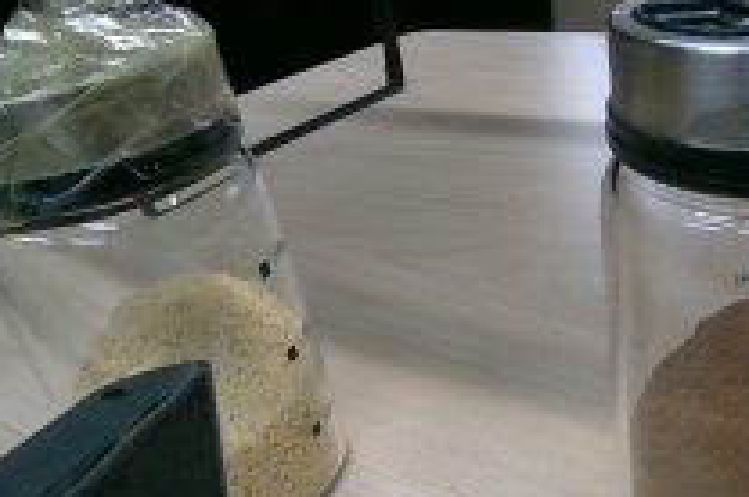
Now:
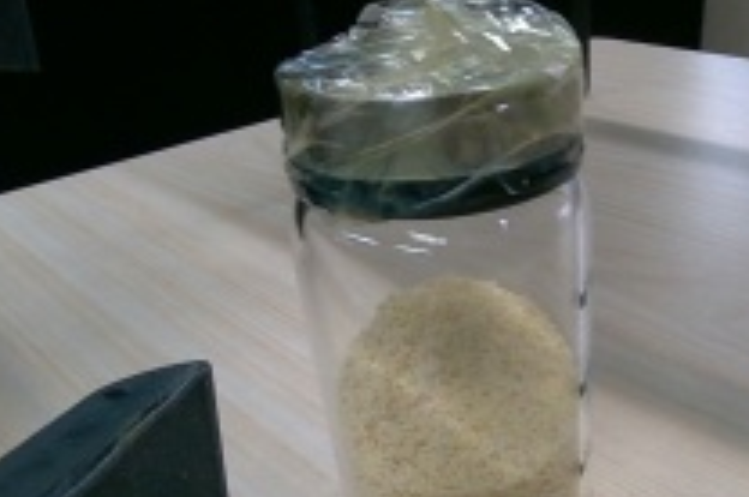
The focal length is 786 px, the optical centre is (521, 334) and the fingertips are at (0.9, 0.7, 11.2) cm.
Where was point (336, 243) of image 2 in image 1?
[18, 249]
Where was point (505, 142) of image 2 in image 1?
[124, 131]
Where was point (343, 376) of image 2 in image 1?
[80, 377]
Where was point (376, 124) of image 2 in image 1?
out of view
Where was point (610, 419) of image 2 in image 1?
[379, 385]
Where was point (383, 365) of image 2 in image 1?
[116, 361]
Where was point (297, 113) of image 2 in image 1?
out of view
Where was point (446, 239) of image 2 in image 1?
[117, 228]
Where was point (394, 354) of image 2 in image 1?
[127, 350]
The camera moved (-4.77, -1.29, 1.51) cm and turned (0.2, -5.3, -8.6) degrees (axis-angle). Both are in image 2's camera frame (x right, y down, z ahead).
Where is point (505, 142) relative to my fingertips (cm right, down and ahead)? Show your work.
Same point in image 1: (124, 131)
Lens distortion: small
With the camera's turn undone = (124, 131) rotated by (-0.2, 5.3, 8.6) degrees = (244, 92)
Shift in x = 244 - 505 = -261 px
Pixels from centre = 244 - 521 = -277 px
Depth = (focal length · move right - pixels from centre · move ahead) / shift = (786 · (-4.77) - (-277) · 1.51) / (-261) = (-3749.22 - (-418.27)) / (-261) = -3330.95 / (-261) = 12.8 cm
Right of the camera = (x - centre x) · depth / focal length = (505 - 521) · 12.8 / 786 = -0.3 cm
Down from the camera = (y - centre y) · depth / focal length = (142 - 334) · 12.8 / 786 = -3.1 cm
From the fingertips = (right, down, depth) - fingertips = (-0.3, -3.1, 12.8) - (0.9, 0.7, 11.2) = (-1.2, -3.8, 1.6) cm
Between the fingers? no
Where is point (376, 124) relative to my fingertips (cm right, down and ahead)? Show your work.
Same point in image 1: out of view, so can't triangulate
Estimated depth ≈ 12.2 cm
Right of the camera = (x - centre x) · depth / focal length = (376 - 521) · 12.2 / 786 = -2.3 cm
Down from the camera = (y - centre y) · depth / focal length = (124 - 334) · 12.2 / 786 = -3.3 cm
From the fingertips = (right, down, depth) - fingertips = (-2.3, -3.3, 12.2) - (0.9, 0.7, 11.2) = (-3.2, -4.0, 1.0) cm
Between the fingers? no
